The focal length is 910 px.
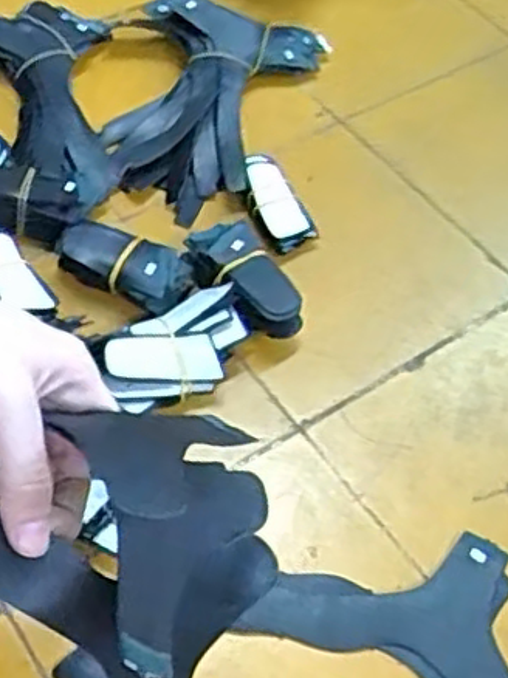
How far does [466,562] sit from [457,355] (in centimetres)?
13.8

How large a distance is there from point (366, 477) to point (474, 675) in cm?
12.0

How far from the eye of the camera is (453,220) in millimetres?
651

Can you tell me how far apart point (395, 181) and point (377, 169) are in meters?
0.017

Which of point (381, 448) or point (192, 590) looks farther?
point (381, 448)

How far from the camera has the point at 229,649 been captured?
46.8cm

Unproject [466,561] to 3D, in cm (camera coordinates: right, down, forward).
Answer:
(11.6, 12.3, 51.4)

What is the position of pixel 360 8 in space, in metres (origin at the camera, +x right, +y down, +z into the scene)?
(0.087, -0.274, 0.765)

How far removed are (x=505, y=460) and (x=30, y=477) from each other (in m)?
0.331

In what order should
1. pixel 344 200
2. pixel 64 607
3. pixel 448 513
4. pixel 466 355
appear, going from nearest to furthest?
pixel 64 607
pixel 448 513
pixel 466 355
pixel 344 200

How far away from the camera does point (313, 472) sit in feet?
1.752

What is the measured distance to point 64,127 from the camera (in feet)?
2.102

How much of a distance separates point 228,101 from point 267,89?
0.175ft

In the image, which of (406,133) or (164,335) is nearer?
(164,335)

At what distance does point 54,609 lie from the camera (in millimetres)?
323

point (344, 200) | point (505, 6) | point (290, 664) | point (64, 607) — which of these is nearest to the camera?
point (64, 607)

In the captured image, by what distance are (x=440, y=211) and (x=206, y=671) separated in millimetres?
360

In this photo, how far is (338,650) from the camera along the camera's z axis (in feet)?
1.569

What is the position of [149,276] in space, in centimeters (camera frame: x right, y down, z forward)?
(-6.6, -3.9, 56.5)

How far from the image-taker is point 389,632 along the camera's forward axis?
0.487 metres

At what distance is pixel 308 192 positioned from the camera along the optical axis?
65.5cm

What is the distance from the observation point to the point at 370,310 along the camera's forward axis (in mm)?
601
